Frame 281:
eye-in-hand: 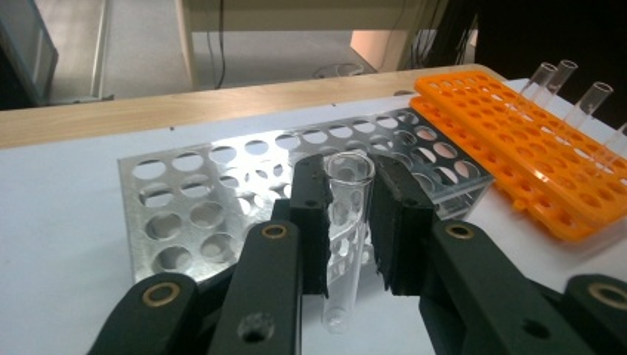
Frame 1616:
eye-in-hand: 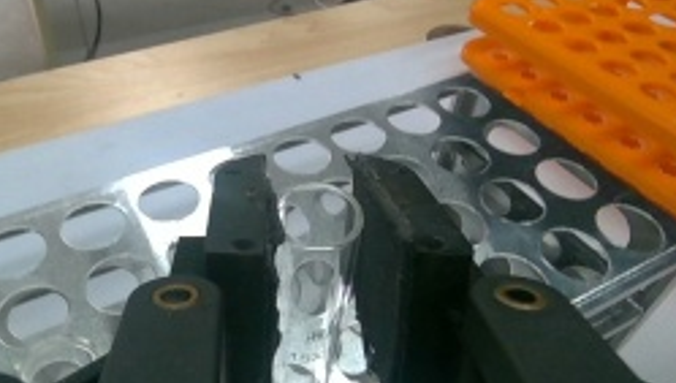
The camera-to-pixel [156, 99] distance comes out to 0.36 meters.
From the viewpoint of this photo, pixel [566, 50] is 0.31 meters away.
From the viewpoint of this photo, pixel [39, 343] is 0.13 meters away.
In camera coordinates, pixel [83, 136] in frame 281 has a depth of 0.35 meters.
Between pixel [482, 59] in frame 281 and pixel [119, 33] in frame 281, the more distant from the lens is pixel [119, 33] in frame 281.
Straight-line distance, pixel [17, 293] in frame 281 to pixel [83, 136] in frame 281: 0.19 meters.
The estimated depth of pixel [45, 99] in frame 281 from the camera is 1.33 meters.
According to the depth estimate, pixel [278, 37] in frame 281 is 2.23 meters from the camera.
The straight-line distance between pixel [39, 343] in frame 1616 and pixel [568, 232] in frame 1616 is 0.15 meters.
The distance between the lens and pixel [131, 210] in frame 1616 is 0.17 meters.
